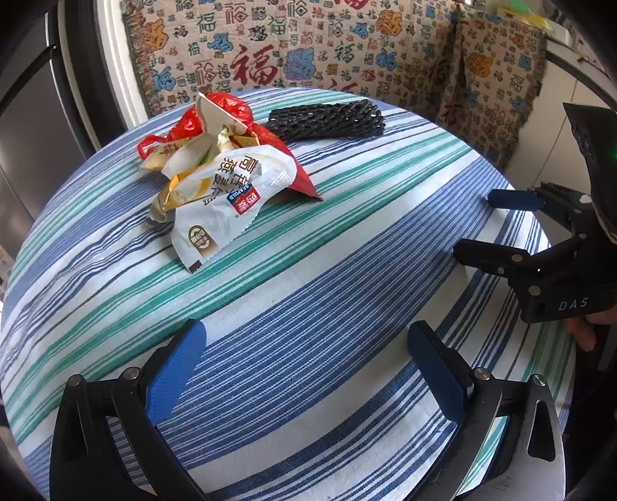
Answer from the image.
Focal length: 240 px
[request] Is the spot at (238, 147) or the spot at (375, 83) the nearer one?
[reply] The spot at (238, 147).
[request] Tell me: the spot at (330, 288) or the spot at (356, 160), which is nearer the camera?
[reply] The spot at (330, 288).
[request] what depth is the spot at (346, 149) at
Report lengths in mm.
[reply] 215 mm.
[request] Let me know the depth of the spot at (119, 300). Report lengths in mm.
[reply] 118 mm.
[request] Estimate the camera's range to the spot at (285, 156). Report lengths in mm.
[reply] 137 mm.
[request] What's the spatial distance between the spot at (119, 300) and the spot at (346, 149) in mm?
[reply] 230 mm.
